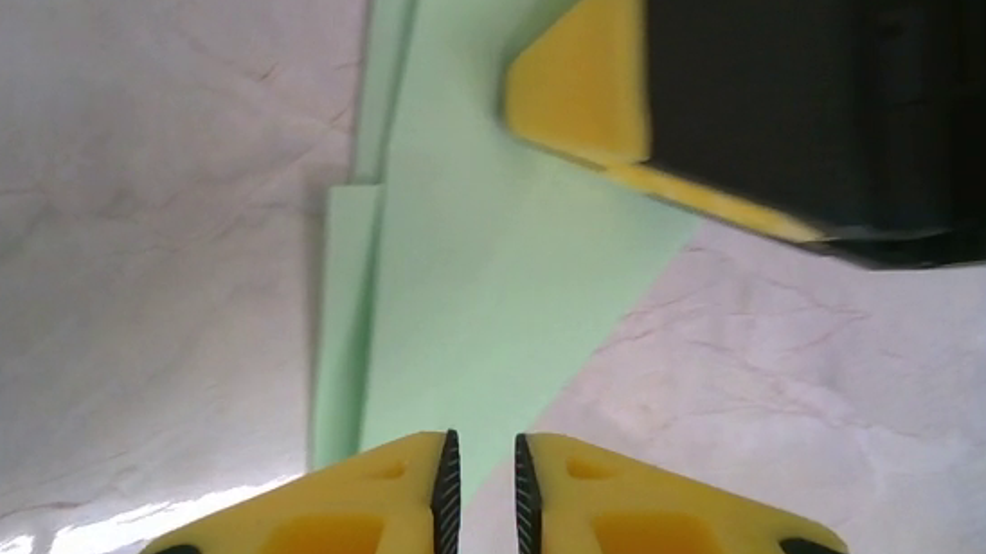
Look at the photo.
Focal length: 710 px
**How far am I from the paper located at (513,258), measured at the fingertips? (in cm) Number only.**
6.6

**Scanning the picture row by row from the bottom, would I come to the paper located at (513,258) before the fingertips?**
no

